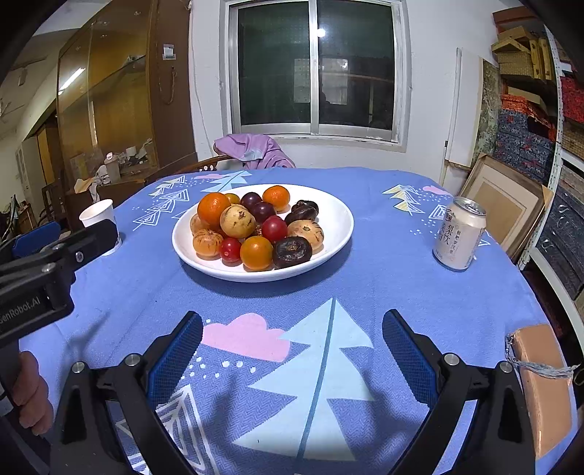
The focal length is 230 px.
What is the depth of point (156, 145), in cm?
96.3
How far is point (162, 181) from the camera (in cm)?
60.4
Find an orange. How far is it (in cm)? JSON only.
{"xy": [210, 210], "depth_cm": 27.5}
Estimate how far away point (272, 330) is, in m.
0.204
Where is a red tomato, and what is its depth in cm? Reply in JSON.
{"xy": [230, 246], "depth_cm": 25.7}
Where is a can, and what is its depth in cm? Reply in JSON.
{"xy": [463, 226], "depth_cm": 22.5}
